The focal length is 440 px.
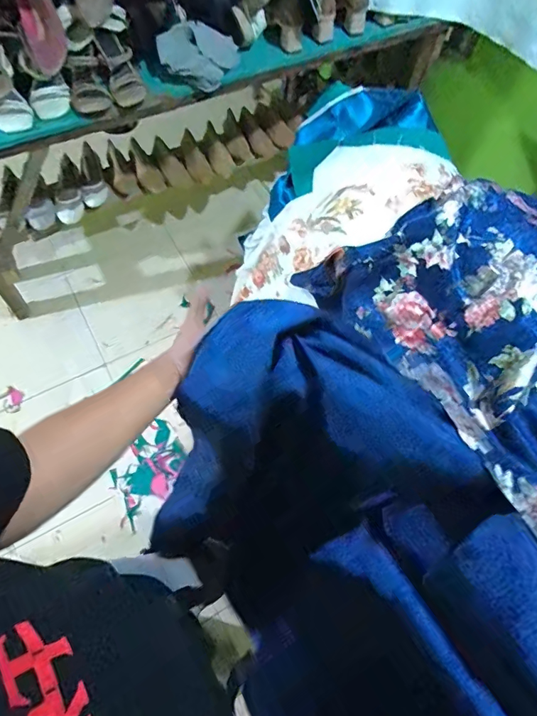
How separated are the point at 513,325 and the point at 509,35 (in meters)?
1.015

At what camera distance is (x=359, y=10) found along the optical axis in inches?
44.14

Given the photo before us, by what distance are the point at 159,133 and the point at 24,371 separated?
0.921 m

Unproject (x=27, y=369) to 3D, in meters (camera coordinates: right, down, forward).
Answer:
(-0.826, 0.038, 1.497)

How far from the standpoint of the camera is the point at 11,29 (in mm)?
980

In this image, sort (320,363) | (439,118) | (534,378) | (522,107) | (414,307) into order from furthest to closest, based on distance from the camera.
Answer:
1. (439,118)
2. (522,107)
3. (414,307)
4. (534,378)
5. (320,363)

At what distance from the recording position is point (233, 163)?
1555mm

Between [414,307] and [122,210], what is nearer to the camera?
[414,307]

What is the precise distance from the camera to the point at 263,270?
3.410 ft

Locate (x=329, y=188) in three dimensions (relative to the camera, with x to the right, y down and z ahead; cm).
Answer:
(12.6, -35.2, 90.8)

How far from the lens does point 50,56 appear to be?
0.982 meters

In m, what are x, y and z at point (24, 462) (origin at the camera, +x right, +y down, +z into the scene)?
(-0.177, 0.076, 0.317)

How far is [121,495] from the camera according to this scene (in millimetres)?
1227

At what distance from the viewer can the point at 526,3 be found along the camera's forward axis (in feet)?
3.542

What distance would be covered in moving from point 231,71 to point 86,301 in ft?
2.813

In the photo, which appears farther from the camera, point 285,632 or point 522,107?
point 522,107

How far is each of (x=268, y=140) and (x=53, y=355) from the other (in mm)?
1088

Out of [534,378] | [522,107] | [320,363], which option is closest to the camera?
[320,363]

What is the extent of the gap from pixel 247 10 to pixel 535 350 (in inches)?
41.41

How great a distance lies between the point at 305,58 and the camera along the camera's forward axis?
3.843 feet

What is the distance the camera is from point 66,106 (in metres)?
1.044

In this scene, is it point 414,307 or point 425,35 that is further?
point 425,35

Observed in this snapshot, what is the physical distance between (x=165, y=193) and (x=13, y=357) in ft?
2.567
